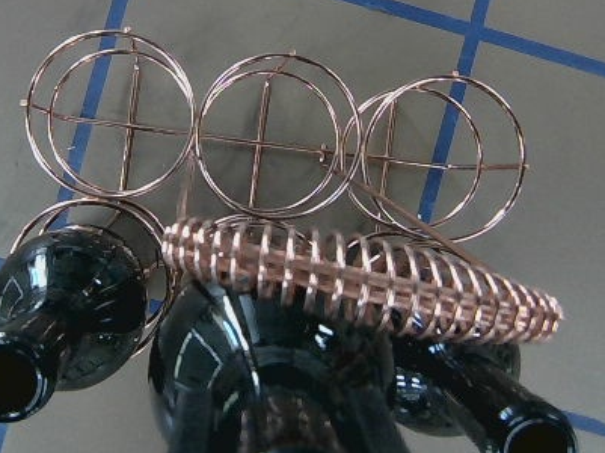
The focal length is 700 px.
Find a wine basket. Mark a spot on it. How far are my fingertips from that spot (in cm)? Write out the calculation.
Where the fingertips would meet: at (279, 433), depth: about 16.0 cm
Wine basket: at (374, 274), depth: about 15.5 cm
Forward = object depth - fingertip depth = 15.5 - 16.0 = -0.5 cm
Right of the fingertips: about 2.1 cm
Down from the fingertips: about -3.7 cm
Total distance = sqrt(forward^2 + right^2 + down^2) = sqrt((-0.5)^2 + 2.1^2 + (-3.7)^2) = 4.3 cm
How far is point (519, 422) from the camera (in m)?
0.22
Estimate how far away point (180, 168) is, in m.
0.47
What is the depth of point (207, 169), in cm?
47.3
